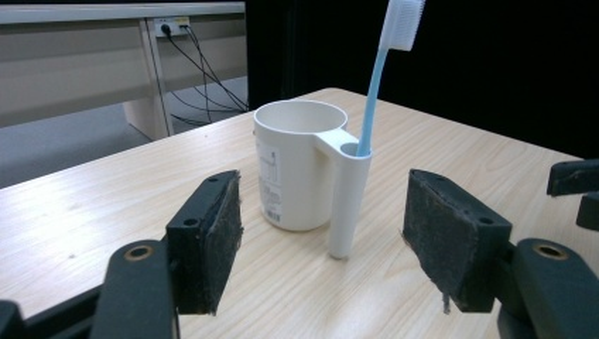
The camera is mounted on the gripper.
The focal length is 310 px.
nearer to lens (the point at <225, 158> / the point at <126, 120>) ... point at <225, 158>
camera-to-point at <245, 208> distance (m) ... 0.30
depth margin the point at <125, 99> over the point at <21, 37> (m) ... 0.34
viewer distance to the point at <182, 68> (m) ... 1.59
